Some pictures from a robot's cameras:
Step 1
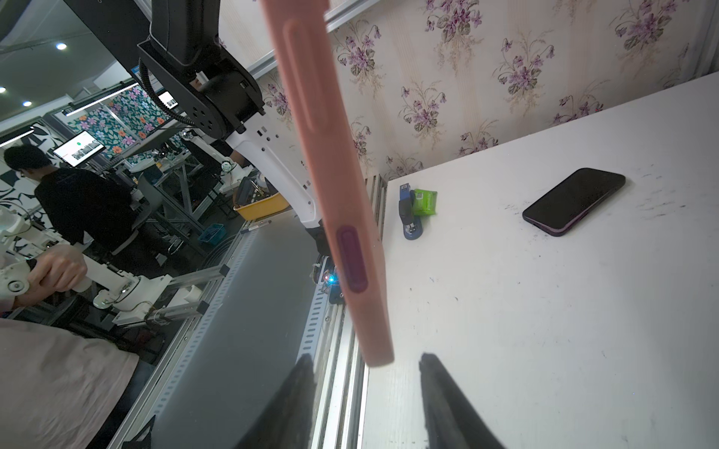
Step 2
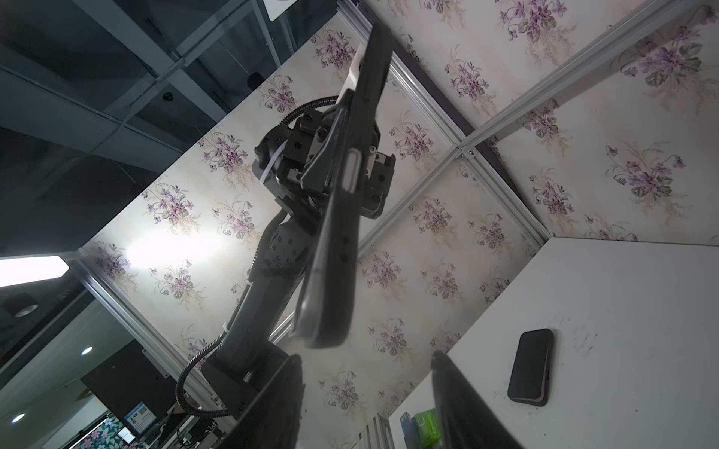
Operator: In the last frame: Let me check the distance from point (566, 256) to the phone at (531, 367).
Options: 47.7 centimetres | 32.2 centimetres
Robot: 32.2 centimetres
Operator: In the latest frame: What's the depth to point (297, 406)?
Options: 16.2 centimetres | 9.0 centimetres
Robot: 9.0 centimetres
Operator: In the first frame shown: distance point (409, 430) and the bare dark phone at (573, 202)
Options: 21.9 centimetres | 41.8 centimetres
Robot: 41.8 centimetres
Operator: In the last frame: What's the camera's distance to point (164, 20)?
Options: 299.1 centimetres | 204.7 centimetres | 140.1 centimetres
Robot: 204.7 centimetres
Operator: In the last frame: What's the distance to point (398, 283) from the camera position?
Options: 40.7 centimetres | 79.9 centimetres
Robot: 79.9 centimetres
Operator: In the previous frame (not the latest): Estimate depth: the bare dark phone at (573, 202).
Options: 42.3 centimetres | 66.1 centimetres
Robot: 42.3 centimetres
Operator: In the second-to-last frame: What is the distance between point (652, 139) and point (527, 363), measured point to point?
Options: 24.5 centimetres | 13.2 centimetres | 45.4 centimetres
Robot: 45.4 centimetres
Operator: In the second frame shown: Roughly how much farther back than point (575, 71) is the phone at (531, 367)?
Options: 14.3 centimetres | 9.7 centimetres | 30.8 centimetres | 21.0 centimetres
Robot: 9.7 centimetres
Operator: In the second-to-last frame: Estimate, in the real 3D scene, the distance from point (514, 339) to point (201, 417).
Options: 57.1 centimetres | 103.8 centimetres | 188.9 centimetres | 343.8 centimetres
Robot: 57.1 centimetres
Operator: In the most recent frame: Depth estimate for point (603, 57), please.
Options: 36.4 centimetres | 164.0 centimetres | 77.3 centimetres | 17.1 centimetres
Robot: 36.4 centimetres
